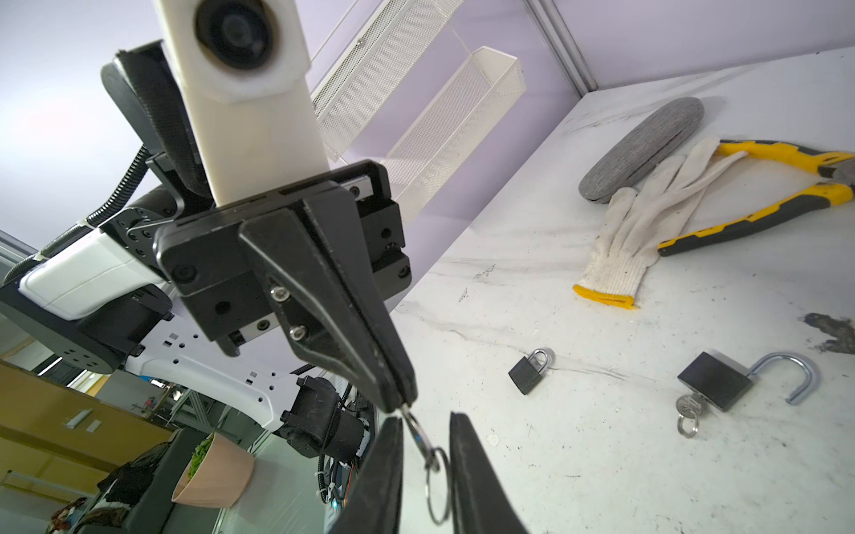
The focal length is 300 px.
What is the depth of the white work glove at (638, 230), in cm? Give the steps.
Real size ≈ 21.3 cm
Edges: (589, 298), (706, 138)
Size in the image = √((706 - 589)² + (298 - 138)²) = 198 px
Distance from the camera = focal length × real size / size in the image = 300 × 21.3 / 198 = 32.3 cm
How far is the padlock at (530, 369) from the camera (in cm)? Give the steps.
Real size ≈ 5.2 cm
Edges: (515, 385), (548, 352)
Size in the image = √((548 - 515)² + (385 - 352)²) = 47 px
Distance from the camera = focal length × real size / size in the image = 300 × 5.2 / 47 = 33.2 cm
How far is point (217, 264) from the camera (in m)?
0.115
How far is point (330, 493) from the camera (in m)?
0.470
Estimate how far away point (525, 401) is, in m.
0.335
